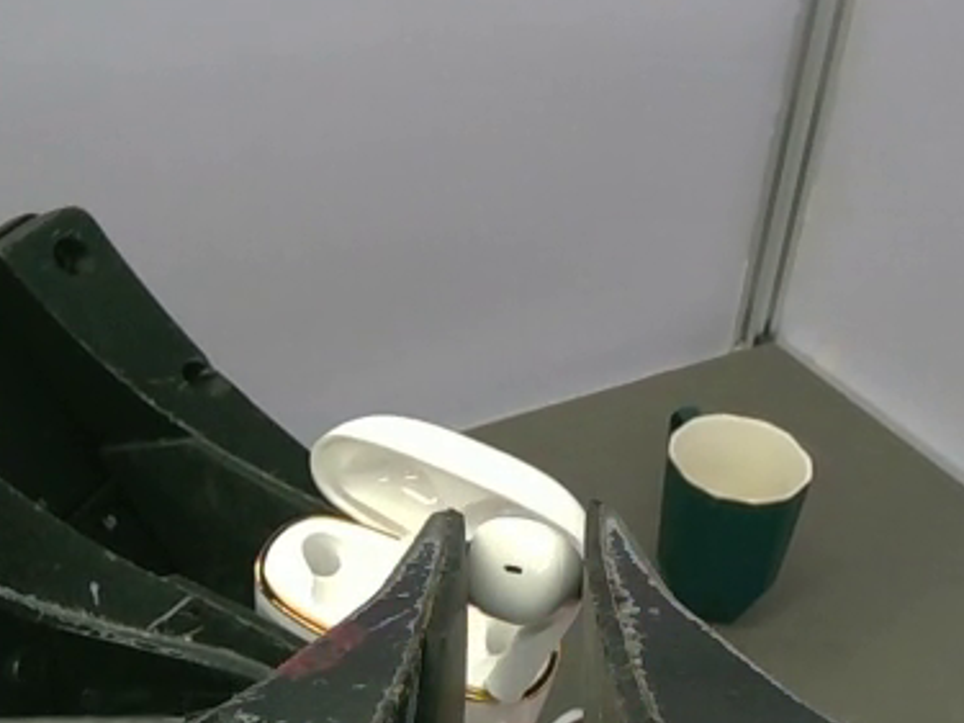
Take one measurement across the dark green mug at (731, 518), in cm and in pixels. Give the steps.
Physical span: about 7.8 cm
Endpoints: (661, 507), (793, 529)
Span in the image = sqrt((793 - 661)^2 + (529 - 507)^2) = 134 px
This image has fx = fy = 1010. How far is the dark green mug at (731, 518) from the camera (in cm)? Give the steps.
Distance from the camera = focal length * physical span / span in the image = 1010 * 7.8 / 134 = 58.8 cm
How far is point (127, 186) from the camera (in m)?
0.60
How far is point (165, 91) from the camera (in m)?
0.58
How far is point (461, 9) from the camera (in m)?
0.65
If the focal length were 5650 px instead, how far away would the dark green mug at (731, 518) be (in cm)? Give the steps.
Distance from the camera = focal length * physical span / span in the image = 5650 * 7.8 / 134 = 328.9 cm
